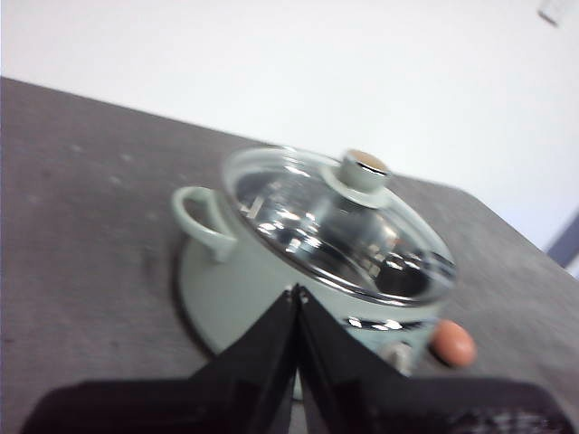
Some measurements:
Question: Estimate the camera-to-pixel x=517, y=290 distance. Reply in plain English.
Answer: Looks like 75.4 centimeters.

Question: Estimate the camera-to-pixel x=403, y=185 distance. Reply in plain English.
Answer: Looks like 101.5 centimeters.

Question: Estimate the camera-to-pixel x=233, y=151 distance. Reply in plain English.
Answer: Looks like 76.5 centimeters.

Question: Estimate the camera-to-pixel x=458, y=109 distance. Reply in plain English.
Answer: Looks like 103.5 centimeters.

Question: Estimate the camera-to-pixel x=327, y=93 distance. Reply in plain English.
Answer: Looks like 88.0 centimeters.

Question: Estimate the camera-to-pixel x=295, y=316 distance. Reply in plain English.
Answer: Looks like 11.0 centimeters.

